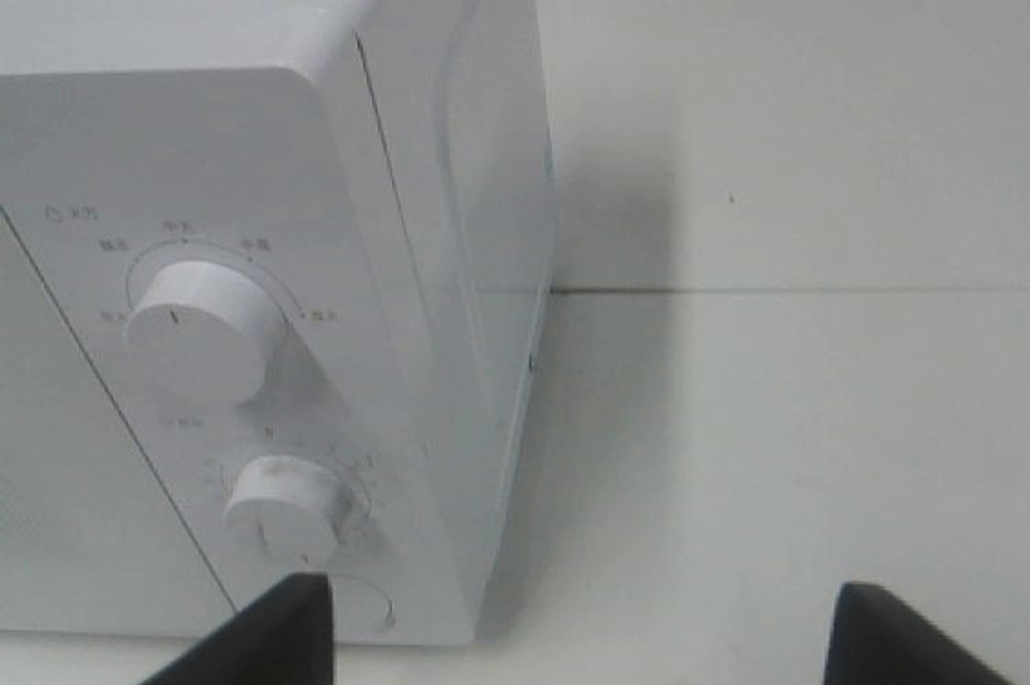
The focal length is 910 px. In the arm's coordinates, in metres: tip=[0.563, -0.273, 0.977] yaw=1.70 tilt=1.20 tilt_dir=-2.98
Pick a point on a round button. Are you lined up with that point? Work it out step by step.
Round button: at (206, 330)
Spot straight below the gripper: below the picture
Gap right in the picture ≈ -0.097 m
Gap up in the picture ≈ 0.117 m
Picture right, in the arm's axes = (cos(yaw), sin(yaw)) = (cos(1.70), sin(1.70)) = (-0.129, 0.992)
Picture up, in the arm's axes = (-sin(yaw), cos(yaw)) = (-0.992, -0.129)
Move = gap right * picture right + gap up * picture up = -0.097 * (-0.129, 0.992) + 0.117 * (-0.992, -0.129) = (-0.104, -0.111) m
New position = tip + move = (0.563, -0.273) + (-0.104, -0.111) = (0.459, -0.384) m
Length of the move = sqrt((-0.104)^2 + (-0.111)^2) = 0.152 m
Lined up (within 0.02 m)? 0.152 >= 0.02, so no
